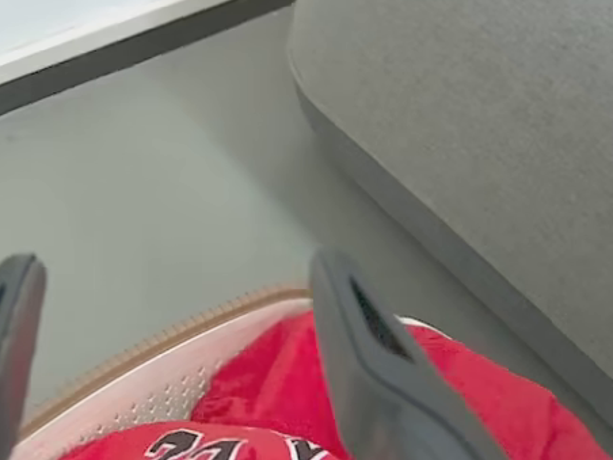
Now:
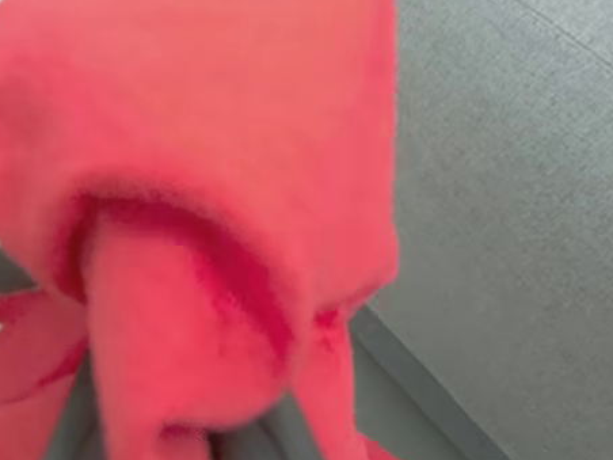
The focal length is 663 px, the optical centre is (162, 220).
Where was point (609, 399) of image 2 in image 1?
out of view
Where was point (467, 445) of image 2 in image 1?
[578, 379]
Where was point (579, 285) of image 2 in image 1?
out of view
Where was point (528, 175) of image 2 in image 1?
out of view
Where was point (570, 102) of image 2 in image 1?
out of view
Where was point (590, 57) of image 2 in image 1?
out of view
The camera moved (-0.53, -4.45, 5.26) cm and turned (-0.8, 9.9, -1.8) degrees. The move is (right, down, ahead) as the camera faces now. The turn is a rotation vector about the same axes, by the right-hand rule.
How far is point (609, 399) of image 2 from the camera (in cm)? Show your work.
Same point in image 1: out of view, so can't triangulate
Depth by eye ~ 35.4 cm
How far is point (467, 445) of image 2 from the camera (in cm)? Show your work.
Same point in image 1: (578, 379)
Lens distortion: too large to triangulate
Depth by eye ~ 47.6 cm
